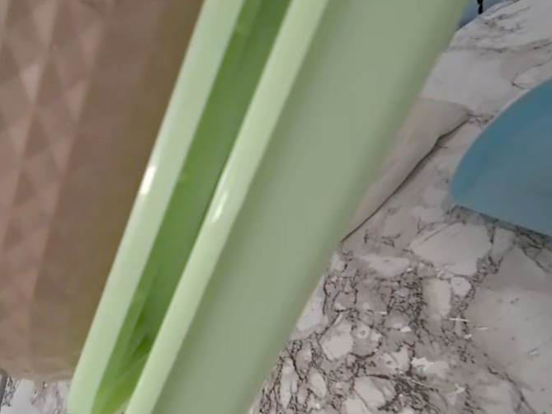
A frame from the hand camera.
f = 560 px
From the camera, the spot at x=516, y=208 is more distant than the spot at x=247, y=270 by 13 inches.
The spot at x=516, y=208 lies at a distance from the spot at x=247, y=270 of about 14 inches.
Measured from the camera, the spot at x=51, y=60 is 3 inches away.
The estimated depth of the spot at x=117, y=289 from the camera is 4 inches.
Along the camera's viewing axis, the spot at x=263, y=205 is 3 inches out.
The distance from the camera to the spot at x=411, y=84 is 3 inches.
